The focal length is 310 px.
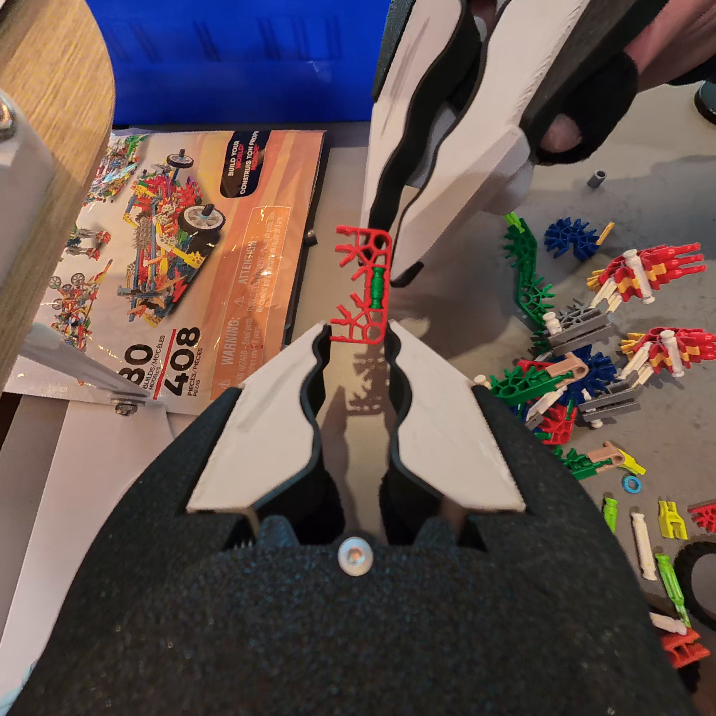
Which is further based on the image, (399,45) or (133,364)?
(133,364)

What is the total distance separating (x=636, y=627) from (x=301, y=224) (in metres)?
0.25

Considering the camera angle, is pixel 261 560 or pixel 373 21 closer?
pixel 261 560

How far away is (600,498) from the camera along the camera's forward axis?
0.19m

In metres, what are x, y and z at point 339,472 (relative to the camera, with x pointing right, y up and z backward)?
(-0.011, -0.073, -0.199)

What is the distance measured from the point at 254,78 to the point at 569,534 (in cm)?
34.4

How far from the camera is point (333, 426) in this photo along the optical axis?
0.21 metres

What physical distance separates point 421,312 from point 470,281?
1.79 inches

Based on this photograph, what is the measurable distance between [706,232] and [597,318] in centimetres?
17.7

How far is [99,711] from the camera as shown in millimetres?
38

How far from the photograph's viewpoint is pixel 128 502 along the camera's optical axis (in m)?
0.06

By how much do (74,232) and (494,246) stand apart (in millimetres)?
335

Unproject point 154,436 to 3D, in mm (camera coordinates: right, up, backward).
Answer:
(-133, -51, -204)

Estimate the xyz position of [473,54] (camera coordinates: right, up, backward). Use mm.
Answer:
(44, 115, -117)

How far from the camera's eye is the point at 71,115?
0.08 m

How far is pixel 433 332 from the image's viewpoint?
0.22m

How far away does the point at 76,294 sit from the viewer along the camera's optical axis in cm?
24.0

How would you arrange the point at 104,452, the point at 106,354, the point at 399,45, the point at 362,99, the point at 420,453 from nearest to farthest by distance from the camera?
the point at 420,453
the point at 399,45
the point at 104,452
the point at 106,354
the point at 362,99

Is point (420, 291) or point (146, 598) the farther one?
point (420, 291)

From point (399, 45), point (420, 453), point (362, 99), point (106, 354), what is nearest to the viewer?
point (420, 453)

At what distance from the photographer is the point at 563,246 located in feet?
0.76

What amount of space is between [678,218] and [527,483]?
308mm

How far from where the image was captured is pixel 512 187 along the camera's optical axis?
131 mm
